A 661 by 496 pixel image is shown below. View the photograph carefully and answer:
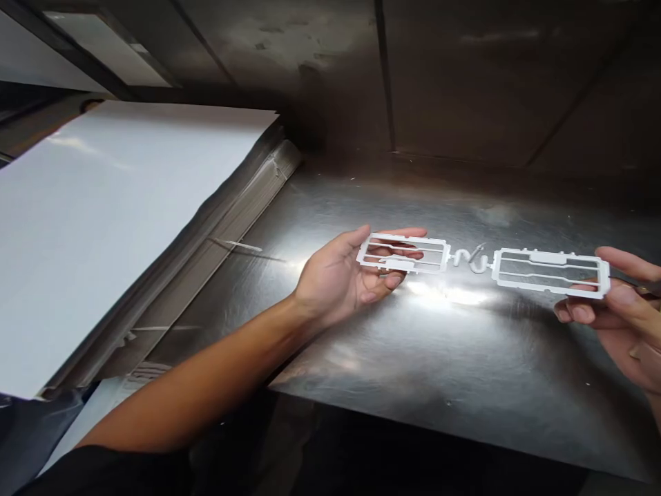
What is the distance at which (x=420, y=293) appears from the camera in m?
0.282

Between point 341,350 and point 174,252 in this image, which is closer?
point 341,350

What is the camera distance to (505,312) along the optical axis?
0.235 metres

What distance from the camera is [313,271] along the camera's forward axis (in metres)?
0.204

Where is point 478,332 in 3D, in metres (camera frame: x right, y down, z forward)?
(0.182, 0.143, 0.236)

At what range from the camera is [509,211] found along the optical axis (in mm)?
293

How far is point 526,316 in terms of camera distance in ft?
0.735

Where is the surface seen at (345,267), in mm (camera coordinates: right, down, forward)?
(15, 25, 217)

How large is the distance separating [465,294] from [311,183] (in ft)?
1.244

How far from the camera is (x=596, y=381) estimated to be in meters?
0.172

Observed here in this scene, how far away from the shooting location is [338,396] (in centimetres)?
26.1

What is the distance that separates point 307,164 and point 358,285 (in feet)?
1.221

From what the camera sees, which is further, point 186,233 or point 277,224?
point 277,224

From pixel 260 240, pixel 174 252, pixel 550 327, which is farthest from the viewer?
pixel 260 240

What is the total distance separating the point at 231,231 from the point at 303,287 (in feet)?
0.789

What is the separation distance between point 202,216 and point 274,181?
0.145m

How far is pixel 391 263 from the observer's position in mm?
208

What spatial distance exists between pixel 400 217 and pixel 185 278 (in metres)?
0.317

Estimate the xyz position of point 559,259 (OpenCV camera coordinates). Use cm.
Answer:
(19.1, 1.3, 13.8)

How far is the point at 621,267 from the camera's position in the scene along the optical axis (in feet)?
0.376

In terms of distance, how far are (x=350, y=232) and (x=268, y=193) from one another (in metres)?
0.267

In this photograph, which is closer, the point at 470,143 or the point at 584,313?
the point at 584,313

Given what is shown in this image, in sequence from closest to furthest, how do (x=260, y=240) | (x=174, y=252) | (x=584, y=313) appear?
(x=584, y=313), (x=174, y=252), (x=260, y=240)
